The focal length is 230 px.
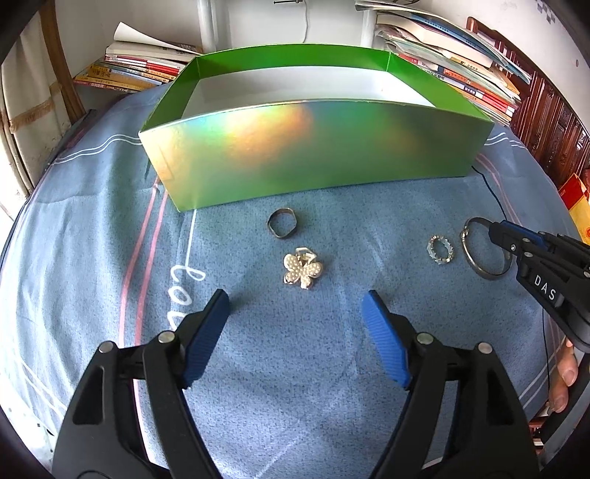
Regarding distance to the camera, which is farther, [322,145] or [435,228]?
[435,228]

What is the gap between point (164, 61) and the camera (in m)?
0.288

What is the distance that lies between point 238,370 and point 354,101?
0.528ft

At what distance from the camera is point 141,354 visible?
2.45 inches

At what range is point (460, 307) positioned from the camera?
4.67 inches

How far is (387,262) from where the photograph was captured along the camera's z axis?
13.9 cm

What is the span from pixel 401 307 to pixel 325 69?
0.305 metres

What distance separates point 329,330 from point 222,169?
115mm

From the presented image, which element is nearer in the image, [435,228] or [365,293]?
[365,293]

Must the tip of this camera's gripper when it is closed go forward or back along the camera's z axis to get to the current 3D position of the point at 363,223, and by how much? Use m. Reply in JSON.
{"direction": "forward", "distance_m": 0.025}

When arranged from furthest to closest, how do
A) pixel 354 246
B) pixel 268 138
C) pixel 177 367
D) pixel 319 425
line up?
pixel 354 246 → pixel 268 138 → pixel 319 425 → pixel 177 367

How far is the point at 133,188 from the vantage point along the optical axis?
0.577 feet

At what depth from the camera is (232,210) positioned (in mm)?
161

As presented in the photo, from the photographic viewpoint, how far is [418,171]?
171 mm

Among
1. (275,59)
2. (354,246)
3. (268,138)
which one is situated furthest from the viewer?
(275,59)

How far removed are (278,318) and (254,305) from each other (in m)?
0.015

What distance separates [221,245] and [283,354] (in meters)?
0.079

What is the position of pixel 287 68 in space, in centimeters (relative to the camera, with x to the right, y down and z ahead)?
(-0.9, -22.3, 24.7)

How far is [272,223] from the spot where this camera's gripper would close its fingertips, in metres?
0.050

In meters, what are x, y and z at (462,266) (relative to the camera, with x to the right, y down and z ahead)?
(0.127, 0.025, 0.135)

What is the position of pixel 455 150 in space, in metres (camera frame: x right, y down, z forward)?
(0.141, -0.074, 0.152)

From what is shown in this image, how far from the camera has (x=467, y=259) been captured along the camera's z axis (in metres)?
0.138

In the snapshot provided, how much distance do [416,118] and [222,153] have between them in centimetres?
12.9

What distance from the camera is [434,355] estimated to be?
6.0 cm

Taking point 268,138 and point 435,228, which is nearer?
point 268,138

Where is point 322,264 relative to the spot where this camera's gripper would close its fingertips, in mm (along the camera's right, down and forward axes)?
(18, -16, 8)

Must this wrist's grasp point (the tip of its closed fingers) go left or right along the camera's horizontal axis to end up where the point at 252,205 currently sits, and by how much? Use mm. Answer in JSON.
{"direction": "left", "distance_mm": 30}
